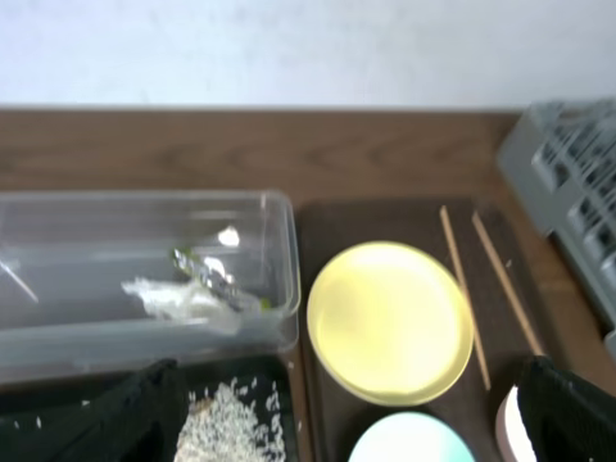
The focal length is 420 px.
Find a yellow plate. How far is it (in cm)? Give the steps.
Position in the image: (388, 308)
Edges: (308, 324), (471, 324)
Span in pixels = 471 - 308 = 163 px
True span ≈ 18.1 cm
Distance from the camera = focal length × true span / span in pixels = 420 × 18.1 / 163 = 46.6 cm
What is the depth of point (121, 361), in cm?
38.9
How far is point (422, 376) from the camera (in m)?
0.439
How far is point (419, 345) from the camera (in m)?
0.458
